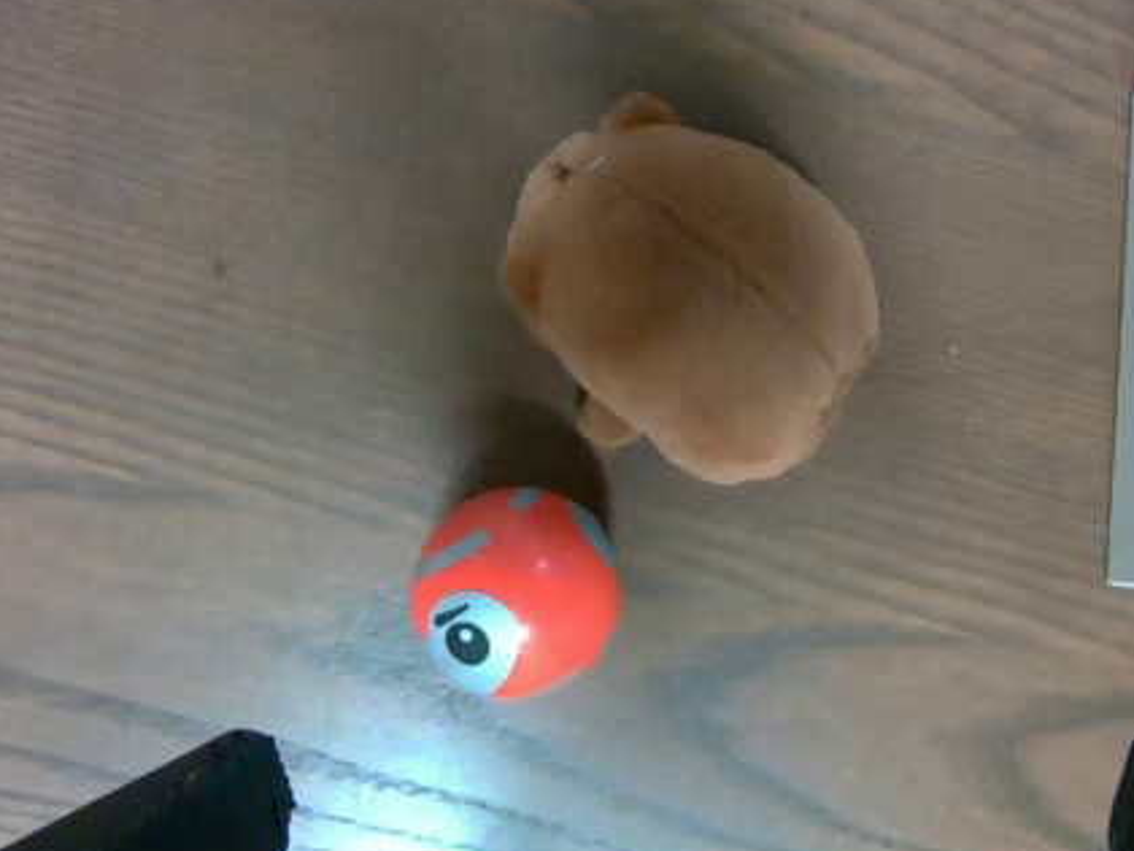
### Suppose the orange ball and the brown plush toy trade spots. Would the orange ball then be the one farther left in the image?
no

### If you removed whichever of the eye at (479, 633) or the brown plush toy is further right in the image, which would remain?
the eye

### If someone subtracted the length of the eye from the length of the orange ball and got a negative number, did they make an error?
yes

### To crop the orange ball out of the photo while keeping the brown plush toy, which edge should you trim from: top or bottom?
bottom

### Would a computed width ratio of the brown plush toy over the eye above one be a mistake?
no

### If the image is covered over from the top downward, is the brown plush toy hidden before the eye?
yes

